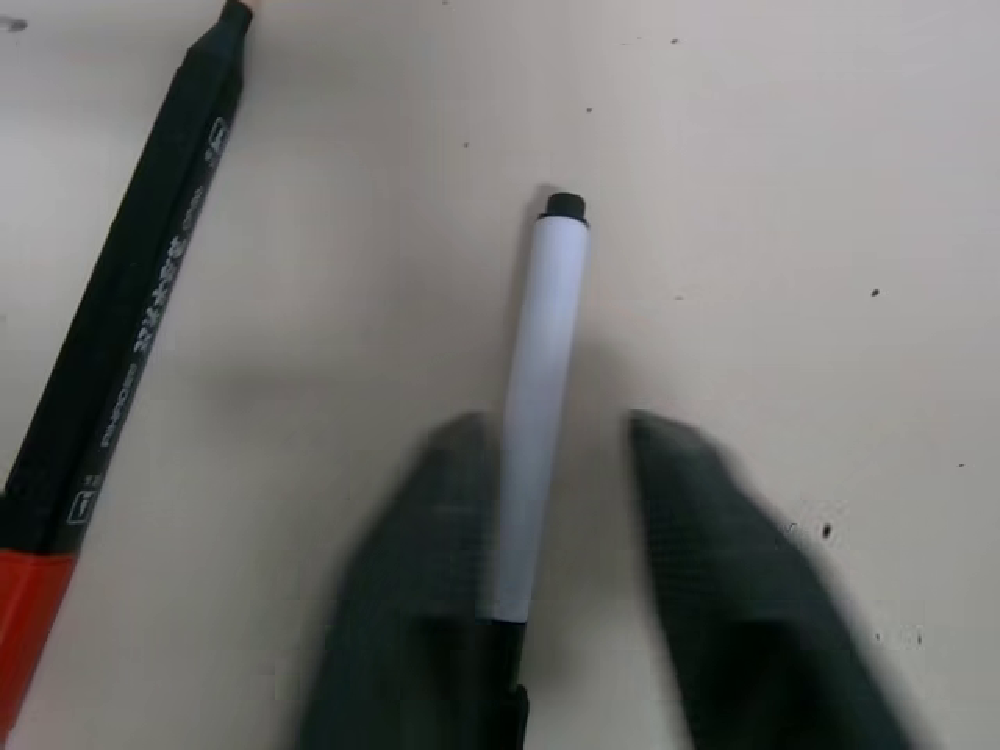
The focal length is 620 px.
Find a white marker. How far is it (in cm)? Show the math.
Pixel: (560, 249)
Opposite edges: (499, 619), (569, 194)
Span in the image = √((569 − 499)² + (619 − 194)²) = 431 px
Physical span ≈ 7.1 cm
Distance = focal length × physical span / span in the image = 620 × 7.1 / 431 = 10.2 cm
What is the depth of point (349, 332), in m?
0.104
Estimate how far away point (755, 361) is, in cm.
10.8
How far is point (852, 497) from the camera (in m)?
0.105
